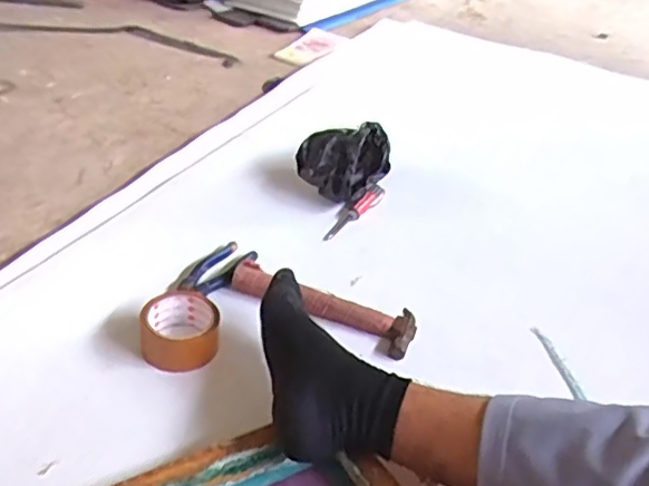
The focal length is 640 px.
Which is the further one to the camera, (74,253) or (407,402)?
(74,253)

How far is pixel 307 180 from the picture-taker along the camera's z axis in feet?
3.634

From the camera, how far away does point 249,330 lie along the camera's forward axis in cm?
85.2

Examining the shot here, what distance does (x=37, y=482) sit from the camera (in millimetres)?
643

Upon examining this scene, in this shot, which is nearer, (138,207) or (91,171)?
(138,207)

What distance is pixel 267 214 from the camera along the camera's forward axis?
1075 millimetres

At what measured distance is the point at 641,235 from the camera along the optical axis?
1441mm

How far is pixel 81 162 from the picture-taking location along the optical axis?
3.912ft

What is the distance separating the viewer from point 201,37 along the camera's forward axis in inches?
71.94

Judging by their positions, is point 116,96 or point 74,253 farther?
point 116,96

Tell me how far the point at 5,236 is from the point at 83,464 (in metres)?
0.470

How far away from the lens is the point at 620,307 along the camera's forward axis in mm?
1299

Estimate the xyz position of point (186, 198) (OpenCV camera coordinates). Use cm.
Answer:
(-22.5, -7.2, 104.9)

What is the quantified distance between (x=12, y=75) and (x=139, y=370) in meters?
0.923

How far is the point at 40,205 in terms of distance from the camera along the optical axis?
105.5cm

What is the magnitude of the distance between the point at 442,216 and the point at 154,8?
3.856 feet

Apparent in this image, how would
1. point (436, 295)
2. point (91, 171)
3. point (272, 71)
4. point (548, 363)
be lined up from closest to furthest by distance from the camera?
point (548, 363) → point (436, 295) → point (91, 171) → point (272, 71)

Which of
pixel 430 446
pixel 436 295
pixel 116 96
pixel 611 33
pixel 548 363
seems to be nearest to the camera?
pixel 430 446

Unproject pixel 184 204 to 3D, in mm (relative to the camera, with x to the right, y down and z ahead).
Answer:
(-226, -62, 1038)

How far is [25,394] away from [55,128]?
2.363 ft

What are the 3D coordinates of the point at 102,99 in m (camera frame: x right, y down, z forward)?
(-0.480, -0.309, 1.387)

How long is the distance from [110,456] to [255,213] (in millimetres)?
489

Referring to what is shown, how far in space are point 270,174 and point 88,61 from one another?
2.126 ft
